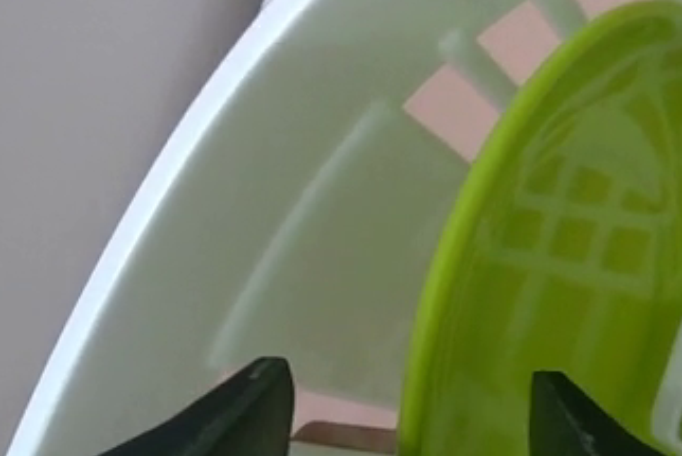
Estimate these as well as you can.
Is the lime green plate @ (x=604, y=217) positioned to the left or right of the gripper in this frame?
Right
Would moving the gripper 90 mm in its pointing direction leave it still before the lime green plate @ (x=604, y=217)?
No
